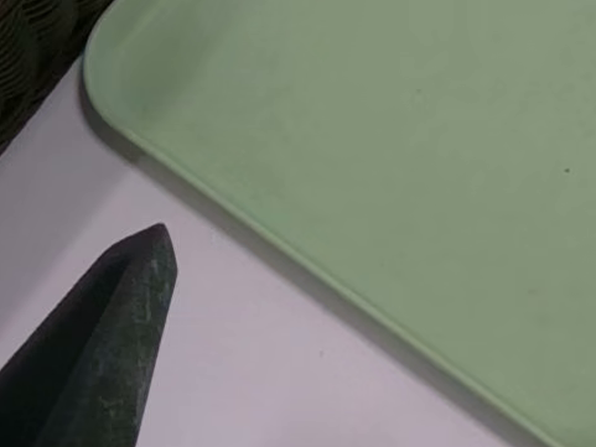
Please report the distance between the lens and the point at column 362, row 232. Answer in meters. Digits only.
0.299
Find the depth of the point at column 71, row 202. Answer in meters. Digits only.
0.330
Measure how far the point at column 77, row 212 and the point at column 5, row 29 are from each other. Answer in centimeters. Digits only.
8.0
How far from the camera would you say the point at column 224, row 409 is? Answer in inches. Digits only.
11.6
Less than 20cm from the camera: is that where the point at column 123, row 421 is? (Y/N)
Y
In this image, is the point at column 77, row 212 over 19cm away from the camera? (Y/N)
Y
